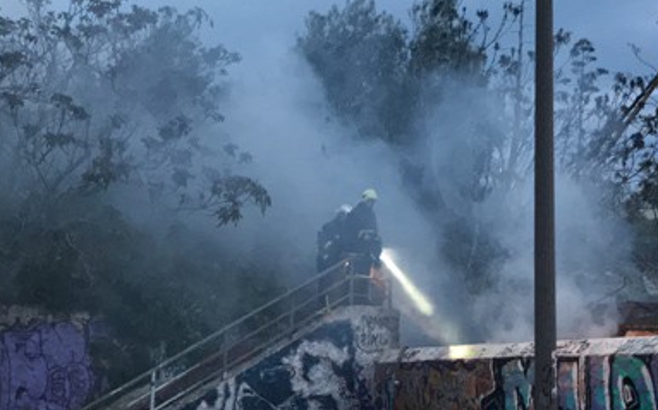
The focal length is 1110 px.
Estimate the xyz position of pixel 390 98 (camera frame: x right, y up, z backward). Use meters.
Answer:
(1.44, 2.46, -25.81)

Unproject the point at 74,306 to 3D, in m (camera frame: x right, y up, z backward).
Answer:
(-4.82, -1.93, -20.95)

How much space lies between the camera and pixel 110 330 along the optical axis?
836 inches

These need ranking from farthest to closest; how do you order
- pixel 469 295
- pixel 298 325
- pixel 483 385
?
pixel 469 295, pixel 298 325, pixel 483 385

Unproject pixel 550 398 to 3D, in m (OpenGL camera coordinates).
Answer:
(1.59, -1.39, -7.87)

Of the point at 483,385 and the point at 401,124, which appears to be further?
the point at 401,124

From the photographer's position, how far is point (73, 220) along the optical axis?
19771 millimetres

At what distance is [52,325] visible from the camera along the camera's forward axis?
814 inches

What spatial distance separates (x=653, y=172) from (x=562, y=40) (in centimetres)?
371

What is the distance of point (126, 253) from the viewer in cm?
2153

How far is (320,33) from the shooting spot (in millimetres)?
27369

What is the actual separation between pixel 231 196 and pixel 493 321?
6.21m

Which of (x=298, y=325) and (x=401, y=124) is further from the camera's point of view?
(x=401, y=124)

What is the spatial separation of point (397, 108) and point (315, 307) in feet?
21.9

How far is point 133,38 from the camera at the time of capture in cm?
1995

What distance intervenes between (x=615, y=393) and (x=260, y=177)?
13096mm

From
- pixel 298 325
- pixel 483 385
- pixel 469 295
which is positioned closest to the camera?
pixel 483 385

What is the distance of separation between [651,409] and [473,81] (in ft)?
46.4

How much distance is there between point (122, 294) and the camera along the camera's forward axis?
21.6 m

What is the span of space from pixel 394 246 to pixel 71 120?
766 cm

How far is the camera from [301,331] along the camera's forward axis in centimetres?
1812

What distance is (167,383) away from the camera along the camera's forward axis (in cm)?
1749

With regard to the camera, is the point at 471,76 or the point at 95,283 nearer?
the point at 95,283
